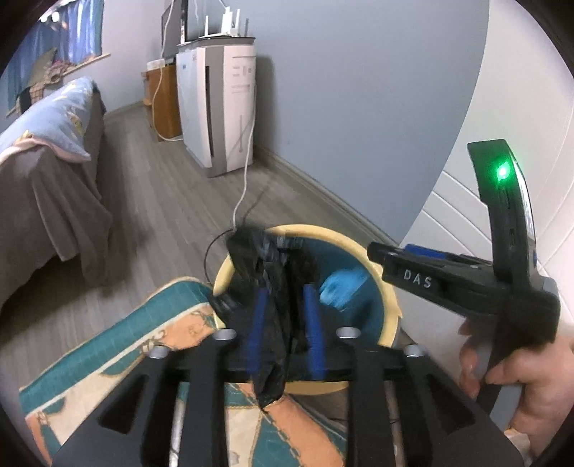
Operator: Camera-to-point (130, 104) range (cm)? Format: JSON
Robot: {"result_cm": 192.6}
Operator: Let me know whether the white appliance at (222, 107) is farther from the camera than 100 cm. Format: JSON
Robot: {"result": false}
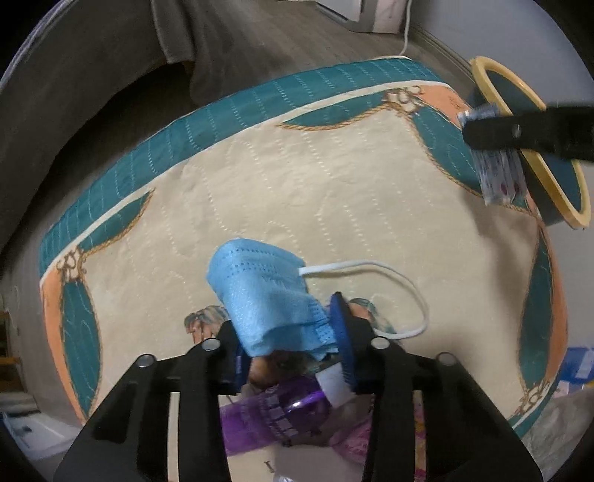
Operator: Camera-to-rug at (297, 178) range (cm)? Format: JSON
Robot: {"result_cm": 14.0}
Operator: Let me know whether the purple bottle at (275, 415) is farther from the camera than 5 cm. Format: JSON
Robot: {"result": true}
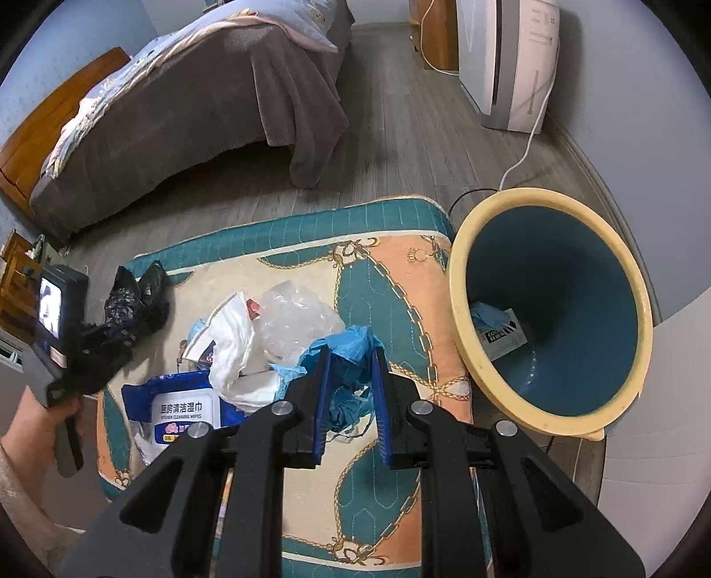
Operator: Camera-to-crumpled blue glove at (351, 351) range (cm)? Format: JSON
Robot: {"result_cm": 11.5}
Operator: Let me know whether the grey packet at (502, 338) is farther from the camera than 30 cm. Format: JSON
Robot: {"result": true}
